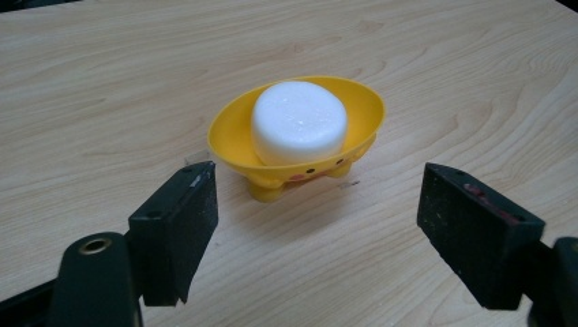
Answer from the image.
Hey, how wide's the round white soap bar (m)? Digits only.
=> 0.061
In this picture, how far from the camera is the round white soap bar (m)? Digits only.
=> 0.193
Tell me how far it is between the round white soap bar at <300, 115> and the shallow yellow dish at <229, 131>. Use m. Digits only.
=> 0.052
